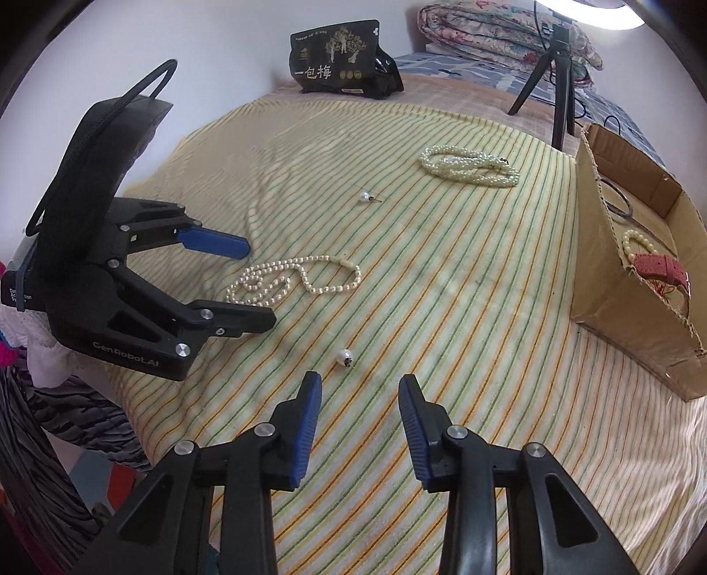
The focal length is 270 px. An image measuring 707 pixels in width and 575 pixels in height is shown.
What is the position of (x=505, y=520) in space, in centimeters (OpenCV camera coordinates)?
(7.5, 10.6, 8.9)

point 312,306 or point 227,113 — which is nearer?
point 312,306

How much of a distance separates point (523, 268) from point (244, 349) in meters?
0.189

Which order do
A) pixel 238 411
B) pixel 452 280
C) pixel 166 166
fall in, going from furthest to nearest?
1. pixel 166 166
2. pixel 452 280
3. pixel 238 411

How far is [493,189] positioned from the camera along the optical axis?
0.197 meters

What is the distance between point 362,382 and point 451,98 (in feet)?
1.481

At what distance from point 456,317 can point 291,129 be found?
33.2cm

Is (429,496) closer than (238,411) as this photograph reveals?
Yes

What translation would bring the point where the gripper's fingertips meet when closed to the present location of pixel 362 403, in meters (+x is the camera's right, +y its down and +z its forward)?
(0.002, 0.012, 0.004)

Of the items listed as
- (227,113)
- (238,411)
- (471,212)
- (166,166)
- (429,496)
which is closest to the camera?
(429,496)

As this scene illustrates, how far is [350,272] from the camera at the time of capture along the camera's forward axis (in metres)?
0.174

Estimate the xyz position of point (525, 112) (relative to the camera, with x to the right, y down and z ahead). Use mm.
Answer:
(285, -330, 300)

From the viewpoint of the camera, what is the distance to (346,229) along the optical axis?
0.634 ft

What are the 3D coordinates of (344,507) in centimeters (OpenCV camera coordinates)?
(-0.5, 9.8, 10.8)

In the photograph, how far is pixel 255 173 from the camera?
258 millimetres

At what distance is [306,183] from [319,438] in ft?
0.699

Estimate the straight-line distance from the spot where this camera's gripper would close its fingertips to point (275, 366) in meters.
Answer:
0.052

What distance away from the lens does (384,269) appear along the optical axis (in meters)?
0.171

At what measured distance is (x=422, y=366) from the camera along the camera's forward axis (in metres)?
0.138

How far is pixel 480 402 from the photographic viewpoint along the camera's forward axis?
123 millimetres

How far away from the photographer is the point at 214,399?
0.143 meters

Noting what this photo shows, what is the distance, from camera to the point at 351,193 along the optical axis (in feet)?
0.701

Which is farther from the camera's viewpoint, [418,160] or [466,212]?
[418,160]

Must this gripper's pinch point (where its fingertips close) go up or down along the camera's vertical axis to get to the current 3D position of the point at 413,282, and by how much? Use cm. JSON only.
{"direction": "up", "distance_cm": 5.3}

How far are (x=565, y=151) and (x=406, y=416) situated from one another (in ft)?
1.268

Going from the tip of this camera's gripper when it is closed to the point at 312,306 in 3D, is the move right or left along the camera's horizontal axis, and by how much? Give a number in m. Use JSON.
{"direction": "left", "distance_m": 0.028}

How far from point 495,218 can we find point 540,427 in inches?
5.87
